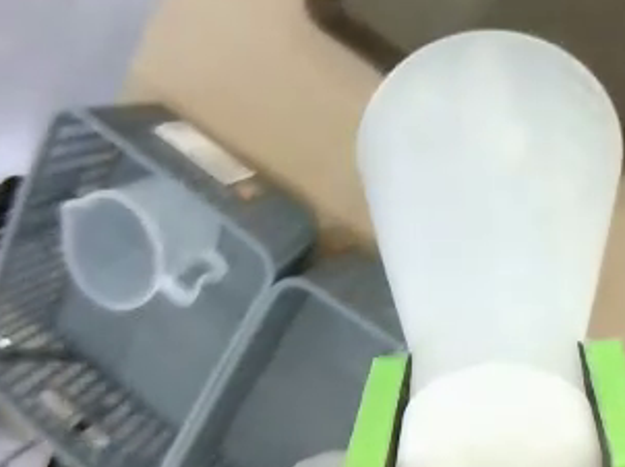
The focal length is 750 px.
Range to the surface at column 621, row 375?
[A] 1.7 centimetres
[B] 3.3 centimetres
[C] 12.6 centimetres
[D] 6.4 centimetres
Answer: C
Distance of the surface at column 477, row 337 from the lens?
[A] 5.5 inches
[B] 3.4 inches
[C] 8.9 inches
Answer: A
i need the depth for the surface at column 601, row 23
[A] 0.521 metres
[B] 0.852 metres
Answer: A
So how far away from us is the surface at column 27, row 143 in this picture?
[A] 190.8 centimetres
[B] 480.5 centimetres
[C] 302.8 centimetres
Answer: A
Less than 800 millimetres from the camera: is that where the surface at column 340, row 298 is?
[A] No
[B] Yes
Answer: B
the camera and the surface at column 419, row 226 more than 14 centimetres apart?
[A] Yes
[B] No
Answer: A
